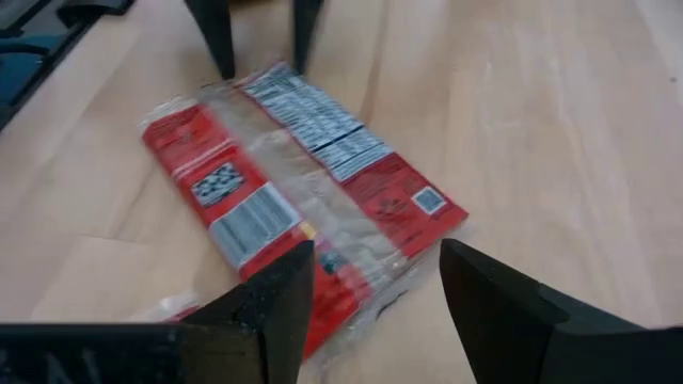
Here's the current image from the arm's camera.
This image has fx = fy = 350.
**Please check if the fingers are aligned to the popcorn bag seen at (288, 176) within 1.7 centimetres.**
No

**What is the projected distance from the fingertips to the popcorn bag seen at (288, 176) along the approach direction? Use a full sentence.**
Along the gripper's pointing direction, the popcorn bag seen at (288, 176) lies ahead of the fingertips by 7.5 centimetres.

